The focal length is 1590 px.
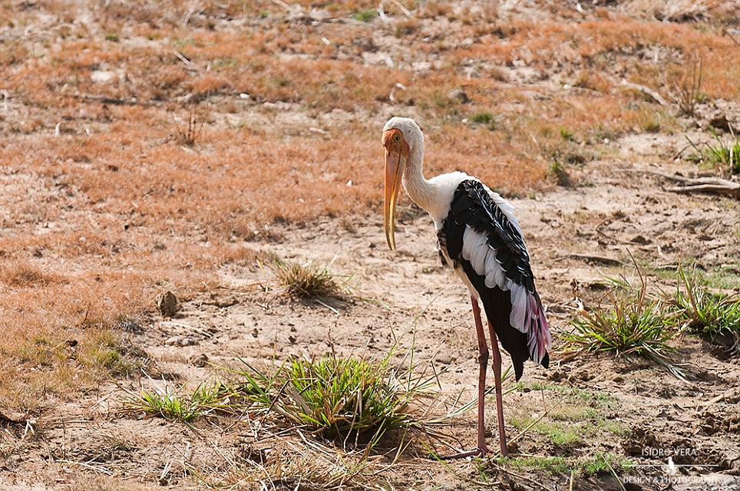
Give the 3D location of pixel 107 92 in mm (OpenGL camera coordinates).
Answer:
(-3879, 2259, -23391)

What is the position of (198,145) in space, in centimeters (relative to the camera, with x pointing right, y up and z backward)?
(-224, 131, -2073)

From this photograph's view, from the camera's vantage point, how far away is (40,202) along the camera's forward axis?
16.6 meters

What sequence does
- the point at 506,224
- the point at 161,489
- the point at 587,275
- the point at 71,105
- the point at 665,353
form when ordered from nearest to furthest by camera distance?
the point at 161,489
the point at 506,224
the point at 665,353
the point at 587,275
the point at 71,105

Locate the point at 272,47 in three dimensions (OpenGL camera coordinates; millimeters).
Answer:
(-1766, 3608, -28828)

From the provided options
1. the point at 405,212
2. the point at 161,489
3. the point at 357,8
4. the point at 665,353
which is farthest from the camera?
the point at 357,8

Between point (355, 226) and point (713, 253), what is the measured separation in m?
3.74

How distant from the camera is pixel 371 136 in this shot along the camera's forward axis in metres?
22.2

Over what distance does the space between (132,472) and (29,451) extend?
0.61 meters

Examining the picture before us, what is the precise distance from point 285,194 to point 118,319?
620 centimetres

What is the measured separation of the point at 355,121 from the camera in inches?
912

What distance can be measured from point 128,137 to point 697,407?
11.2 metres

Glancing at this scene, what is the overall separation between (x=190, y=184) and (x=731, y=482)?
987 centimetres

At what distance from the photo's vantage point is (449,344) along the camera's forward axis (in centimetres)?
1250

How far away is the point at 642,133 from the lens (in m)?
22.8

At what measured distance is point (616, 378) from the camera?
1143 cm

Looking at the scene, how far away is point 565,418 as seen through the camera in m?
10.5

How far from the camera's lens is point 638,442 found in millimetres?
10000

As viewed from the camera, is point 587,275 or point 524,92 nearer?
point 587,275

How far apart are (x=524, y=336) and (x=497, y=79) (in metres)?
18.2

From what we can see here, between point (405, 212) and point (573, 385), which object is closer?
point (573, 385)

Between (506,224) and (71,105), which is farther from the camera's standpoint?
(71,105)

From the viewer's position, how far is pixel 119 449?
8.91 metres
